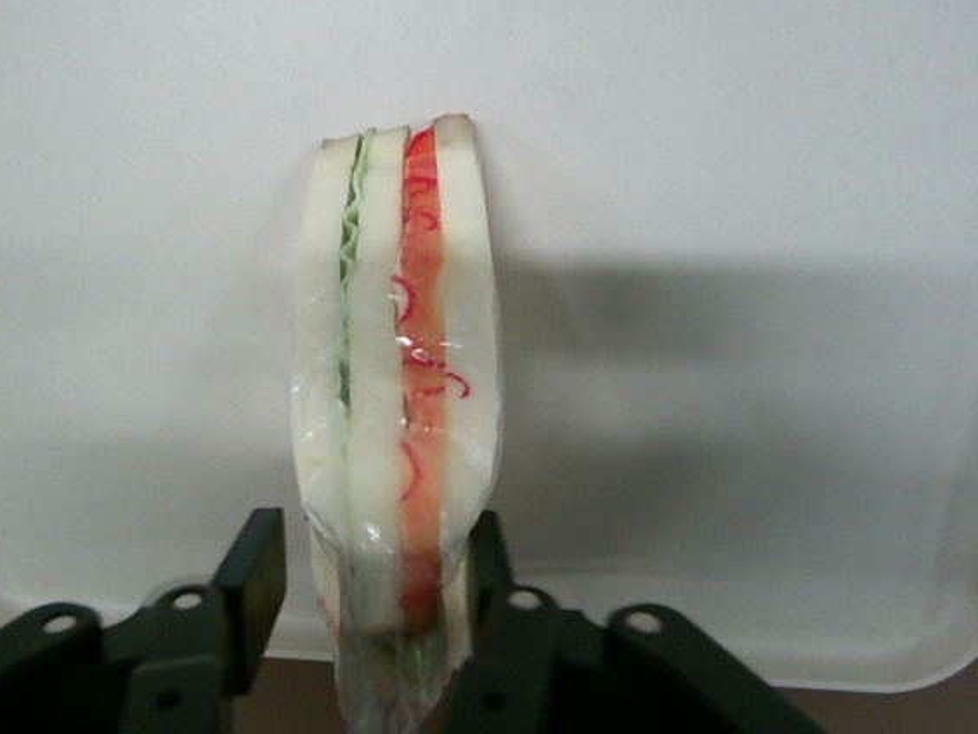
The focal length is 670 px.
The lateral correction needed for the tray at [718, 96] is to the right.
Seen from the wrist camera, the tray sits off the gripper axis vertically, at 0.11 m up.
